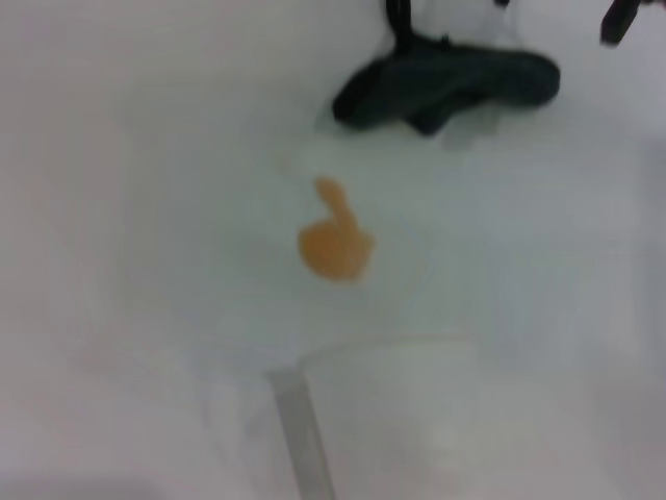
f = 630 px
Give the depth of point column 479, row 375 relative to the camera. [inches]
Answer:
12.3 in.
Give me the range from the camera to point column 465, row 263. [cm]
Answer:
34.1 cm.
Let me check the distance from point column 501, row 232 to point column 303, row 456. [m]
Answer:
0.167 m.
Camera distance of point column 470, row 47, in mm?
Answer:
401 mm.
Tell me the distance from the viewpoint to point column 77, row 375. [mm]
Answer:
271 mm.
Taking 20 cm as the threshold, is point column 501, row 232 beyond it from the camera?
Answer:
Yep.
